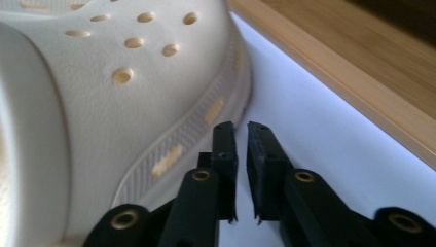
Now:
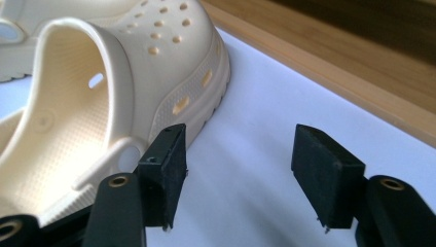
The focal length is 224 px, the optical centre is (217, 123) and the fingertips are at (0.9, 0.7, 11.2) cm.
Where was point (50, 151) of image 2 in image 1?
out of view
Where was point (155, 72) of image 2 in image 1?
[122, 118]
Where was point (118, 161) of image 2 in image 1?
out of view
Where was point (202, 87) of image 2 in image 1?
[205, 126]
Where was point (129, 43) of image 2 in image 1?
[72, 66]
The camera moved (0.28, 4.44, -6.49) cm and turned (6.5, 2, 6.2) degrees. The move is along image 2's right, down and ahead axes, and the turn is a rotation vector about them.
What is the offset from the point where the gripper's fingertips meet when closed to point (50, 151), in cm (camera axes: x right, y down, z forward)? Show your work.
In image 1: out of view, so can't triangulate
Estimated depth ≈ 16.0 cm
Right of the camera = (x - centre x) · depth / focal length = (50 - 217) · 16.0 / 224 = -11.9 cm
Down from the camera = (y - centre y) · depth / focal length = (151 - 123) · 16.0 / 224 = 2.0 cm
From the fingertips = (right, down, depth) - fingertips = (-11.9, 2.0, 16.0) - (0.9, 0.7, 11.2) = (-12.8, 1.3, 4.8) cm
Between the fingers? no
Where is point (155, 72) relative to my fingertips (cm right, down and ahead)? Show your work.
In image 1: (122, 118)
Lens distortion: small
With the camera's turn undone = (122, 118) rotated by (-6.5, -2, -6.2) degrees = (113, 155)
Disparity in y = 155 - 72 = 83 px
Pixels from centre = 155 - 123 = 32 px
Depth = (focal length · move down - pixels from centre · move ahead) / disparity = (224 · 4.44 - 32 · (-6.49)) / 83 = (994.56 - (-207.68)) / 83 = 1202.24 / 83 = 14.5 cm
Right of the camera = (x - centre x) · depth / focal length = (155 - 217) · 14.5 / 224 = -4.0 cm
Down from the camera = (y - centre y) · depth / focal length = (72 - 123) · 14.5 / 224 = -3.3 cm
From the fingertips = (right, down, depth) - fingertips = (-4.0, -3.3, 14.5) - (0.9, 0.7, 11.2) = (-4.9, -4.0, 3.3) cm
Between the fingers? no
